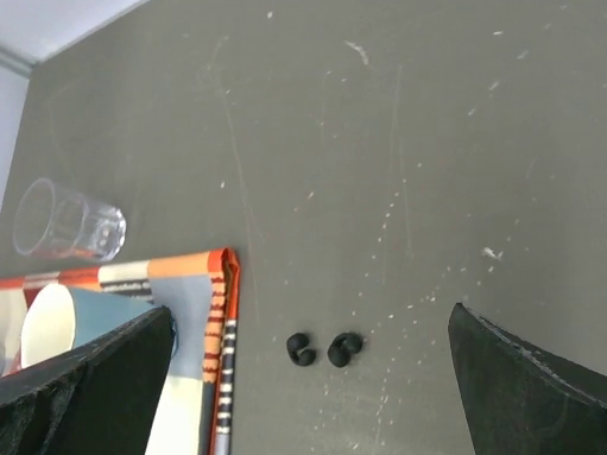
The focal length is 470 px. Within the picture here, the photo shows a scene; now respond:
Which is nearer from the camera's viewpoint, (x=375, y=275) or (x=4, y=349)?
(x=375, y=275)

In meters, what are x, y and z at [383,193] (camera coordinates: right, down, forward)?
(0.062, -0.026, 0.360)

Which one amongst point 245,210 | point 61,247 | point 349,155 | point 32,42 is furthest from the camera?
point 32,42

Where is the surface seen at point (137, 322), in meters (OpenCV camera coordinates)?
(-0.045, 0.026, 0.125)

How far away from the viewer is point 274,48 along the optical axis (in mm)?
481

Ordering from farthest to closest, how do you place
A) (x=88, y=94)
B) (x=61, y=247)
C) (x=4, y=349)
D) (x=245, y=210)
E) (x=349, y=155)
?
(x=88, y=94) > (x=4, y=349) > (x=61, y=247) > (x=245, y=210) > (x=349, y=155)

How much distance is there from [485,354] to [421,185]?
0.240 metres

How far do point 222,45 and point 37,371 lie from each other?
0.499 meters

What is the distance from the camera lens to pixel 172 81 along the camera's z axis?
57.4 cm

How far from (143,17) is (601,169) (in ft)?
2.008

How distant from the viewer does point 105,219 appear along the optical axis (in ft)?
1.749

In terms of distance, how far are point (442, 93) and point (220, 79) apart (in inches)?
10.44

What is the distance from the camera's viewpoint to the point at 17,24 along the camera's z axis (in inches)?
31.14

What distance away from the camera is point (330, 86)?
0.422 meters

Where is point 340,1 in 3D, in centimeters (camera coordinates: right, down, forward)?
(3.5, -21.0, 44.4)

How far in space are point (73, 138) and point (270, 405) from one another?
1.713ft

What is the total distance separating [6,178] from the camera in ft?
2.711

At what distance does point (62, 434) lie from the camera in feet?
0.277

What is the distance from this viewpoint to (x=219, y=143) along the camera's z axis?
0.493m

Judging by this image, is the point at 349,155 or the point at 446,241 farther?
the point at 349,155

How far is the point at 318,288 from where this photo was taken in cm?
37.1

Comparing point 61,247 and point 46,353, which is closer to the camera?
point 46,353

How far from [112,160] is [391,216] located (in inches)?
16.27
